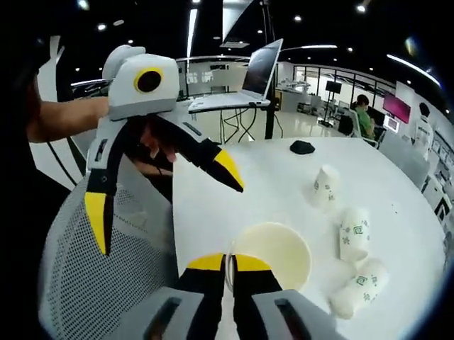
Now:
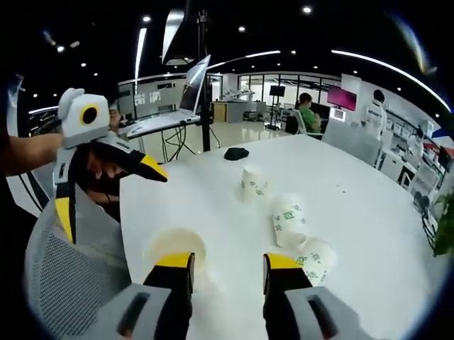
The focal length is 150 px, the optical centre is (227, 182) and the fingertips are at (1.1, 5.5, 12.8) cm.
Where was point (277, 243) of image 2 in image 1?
[340, 256]
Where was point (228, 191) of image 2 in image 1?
[296, 189]
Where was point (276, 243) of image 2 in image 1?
[338, 256]
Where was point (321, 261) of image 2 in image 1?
[377, 284]
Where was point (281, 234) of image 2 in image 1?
[347, 248]
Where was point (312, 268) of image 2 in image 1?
[369, 290]
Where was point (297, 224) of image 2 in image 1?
[363, 240]
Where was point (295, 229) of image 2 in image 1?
[361, 245]
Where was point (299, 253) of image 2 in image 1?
[355, 271]
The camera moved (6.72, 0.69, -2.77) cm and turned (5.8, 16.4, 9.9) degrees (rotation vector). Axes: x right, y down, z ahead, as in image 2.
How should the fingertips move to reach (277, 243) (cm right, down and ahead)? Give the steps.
Same point in image 1: (340, 256)
Lens distortion: too large to triangulate
Depth ≈ 24.3 cm
Right of the camera ≈ 9.0 cm
Down from the camera ≈ 11.0 cm
Offset = (right, down, depth) − fingertips = (9.0, 11.0, 24.3) − (1.1, 5.5, 12.8) = (7.9, 5.5, 11.5) cm
Would the fingertips close on that exact spot? no
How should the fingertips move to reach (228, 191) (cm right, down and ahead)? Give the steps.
Same point in image 1: (296, 189)
Lens distortion: too large to triangulate
Depth ≈ 39.3 cm
Right of the camera = (x − centre x) × depth ÷ focal length = (228 − 227) × 39.3 ÷ 150 = 0.3 cm
Down from the camera = (y − centre y) × depth ÷ focal length = (191 − 182) × 39.3 ÷ 150 = 2.4 cm
Offset = (right, down, depth) − fingertips = (0.3, 2.4, 39.3) − (1.1, 5.5, 12.8) = (-0.8, -3.1, 26.5) cm
Would the fingertips close on that exact spot? no
